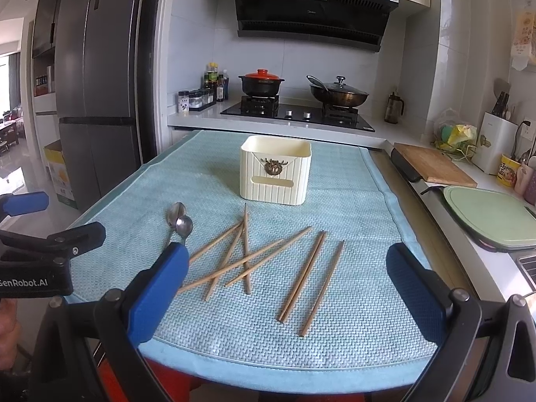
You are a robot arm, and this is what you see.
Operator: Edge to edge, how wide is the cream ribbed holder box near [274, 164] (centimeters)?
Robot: approximately 15.8 centimeters
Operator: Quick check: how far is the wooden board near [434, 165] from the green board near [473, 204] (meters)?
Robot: approximately 0.239 meters
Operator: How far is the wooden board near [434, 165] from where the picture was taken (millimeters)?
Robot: approximately 699 millimeters
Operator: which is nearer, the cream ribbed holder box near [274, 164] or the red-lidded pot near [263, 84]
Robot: the cream ribbed holder box
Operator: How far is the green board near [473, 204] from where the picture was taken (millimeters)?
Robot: approximately 486 millimeters
